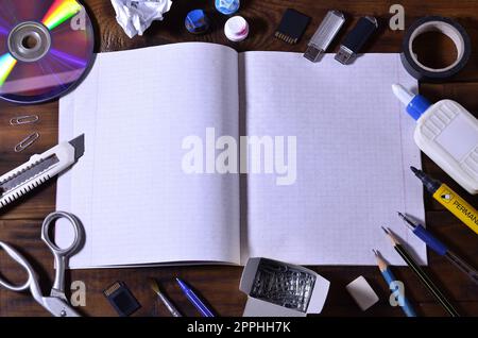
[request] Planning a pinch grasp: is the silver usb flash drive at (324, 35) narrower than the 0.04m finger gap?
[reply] yep
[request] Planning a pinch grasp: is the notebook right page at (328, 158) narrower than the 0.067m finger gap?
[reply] nope
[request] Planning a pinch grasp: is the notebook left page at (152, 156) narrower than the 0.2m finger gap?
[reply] yep
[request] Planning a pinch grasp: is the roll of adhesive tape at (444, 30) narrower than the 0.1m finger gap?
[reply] yep
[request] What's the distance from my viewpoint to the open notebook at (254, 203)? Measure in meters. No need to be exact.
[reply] about 0.79m
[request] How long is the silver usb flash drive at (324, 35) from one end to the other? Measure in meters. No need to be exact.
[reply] about 0.05m
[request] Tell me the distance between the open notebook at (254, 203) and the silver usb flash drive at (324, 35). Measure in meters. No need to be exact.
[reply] about 0.18m
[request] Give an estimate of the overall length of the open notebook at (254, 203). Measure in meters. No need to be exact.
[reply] about 0.33m
